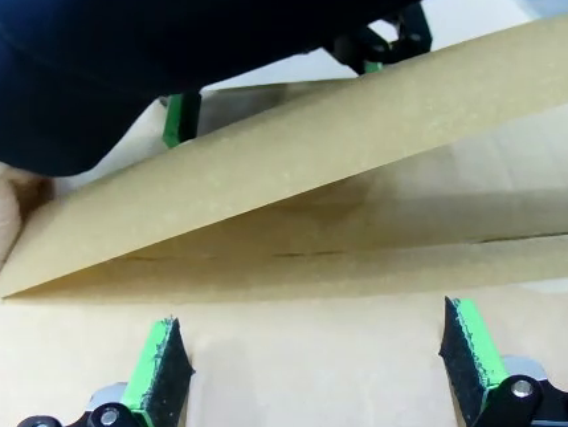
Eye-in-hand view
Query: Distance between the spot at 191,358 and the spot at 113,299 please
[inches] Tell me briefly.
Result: Just about 1.7 in.
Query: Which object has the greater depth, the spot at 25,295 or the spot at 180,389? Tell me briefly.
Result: That's the spot at 25,295.
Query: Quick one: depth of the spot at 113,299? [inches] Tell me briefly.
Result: It's roughly 6.8 in from the lens.
